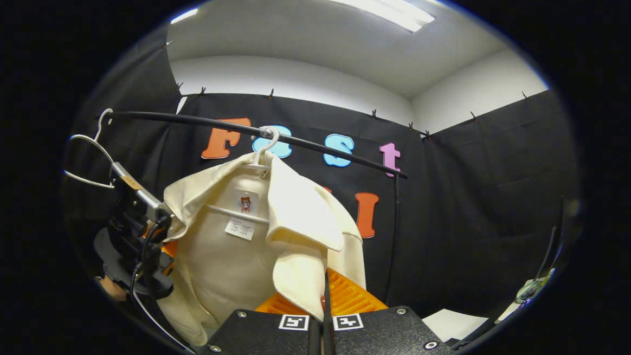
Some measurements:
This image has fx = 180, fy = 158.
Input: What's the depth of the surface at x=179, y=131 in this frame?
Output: 84.8 centimetres
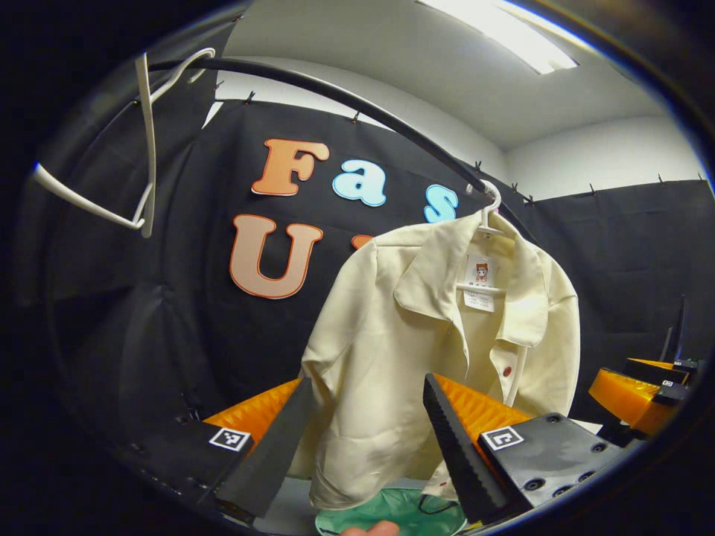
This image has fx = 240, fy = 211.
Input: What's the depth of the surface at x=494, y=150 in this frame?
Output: 176.5 centimetres
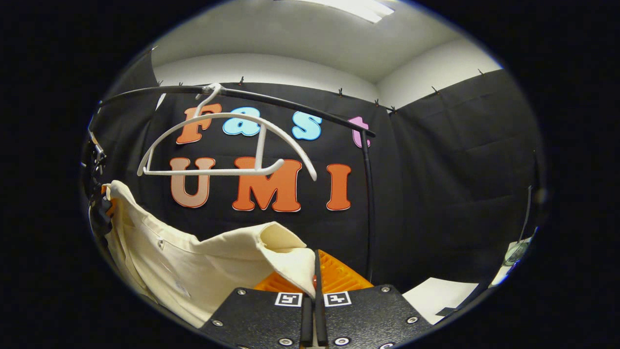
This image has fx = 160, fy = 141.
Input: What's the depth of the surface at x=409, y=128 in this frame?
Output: 113.7 centimetres
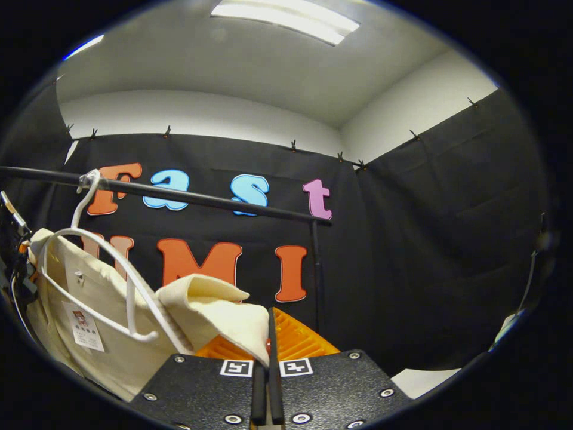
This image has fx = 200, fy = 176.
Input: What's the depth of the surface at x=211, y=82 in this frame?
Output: 177.7 centimetres
